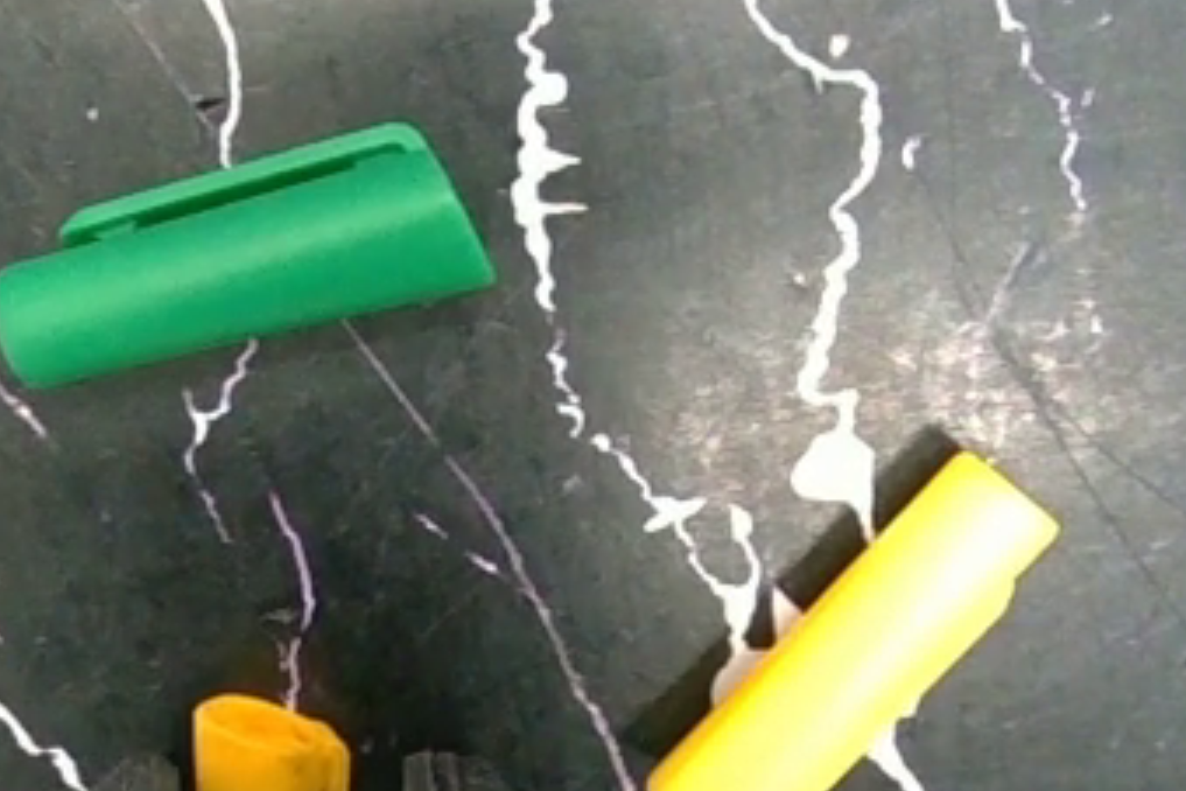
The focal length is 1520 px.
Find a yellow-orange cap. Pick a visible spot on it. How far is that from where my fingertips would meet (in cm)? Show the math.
Where the fingertips would meet: pixel (288, 789), depth ≈ 14.9 cm
Yellow-orange cap: pixel (911, 600), depth ≈ 13.4 cm
Forward = object depth − fingertip depth = 13.4 − 14.9 = -1.5 cm
Right of the fingertips ≈ 5.6 cm
Down from the fingertips ≈ -1.8 cm
Straight-line distance = √(forward² + right² + down²) = √((-1.5)² + 5.6² + (-1.8)²) = 6.1 cm
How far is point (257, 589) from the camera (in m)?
0.145
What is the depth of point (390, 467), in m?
0.140
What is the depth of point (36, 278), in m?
0.128
